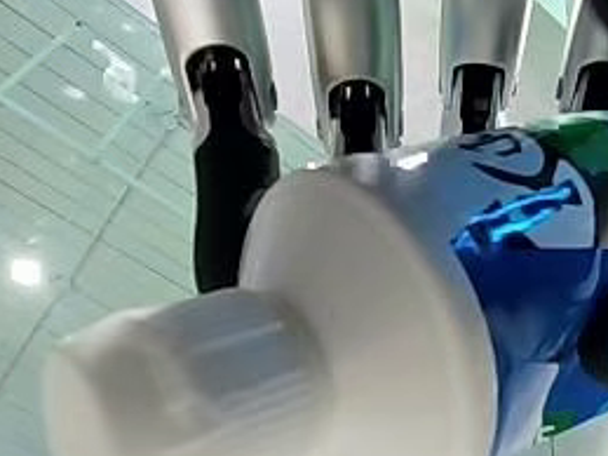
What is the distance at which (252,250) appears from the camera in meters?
0.103

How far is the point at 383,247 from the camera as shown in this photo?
86mm

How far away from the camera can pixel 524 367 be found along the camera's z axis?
0.088m

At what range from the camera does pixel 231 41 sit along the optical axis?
0.438ft

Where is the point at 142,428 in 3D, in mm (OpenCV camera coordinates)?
(-17, 22, 83)

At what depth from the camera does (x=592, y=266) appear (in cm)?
9.1

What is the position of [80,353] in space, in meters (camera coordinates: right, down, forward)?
(-0.024, 0.014, 0.089)

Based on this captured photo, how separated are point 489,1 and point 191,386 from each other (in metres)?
0.100

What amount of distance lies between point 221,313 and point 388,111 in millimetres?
83

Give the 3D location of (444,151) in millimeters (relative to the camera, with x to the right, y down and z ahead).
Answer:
(19, -11, 101)

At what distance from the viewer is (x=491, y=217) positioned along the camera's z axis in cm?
9.0

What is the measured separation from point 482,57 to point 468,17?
0.010 m

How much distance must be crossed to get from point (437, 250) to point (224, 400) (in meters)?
0.030

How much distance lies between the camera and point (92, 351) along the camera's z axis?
8.9 cm

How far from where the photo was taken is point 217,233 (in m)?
0.136

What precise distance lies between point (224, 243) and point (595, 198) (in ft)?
0.219

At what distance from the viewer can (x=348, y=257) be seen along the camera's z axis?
89mm
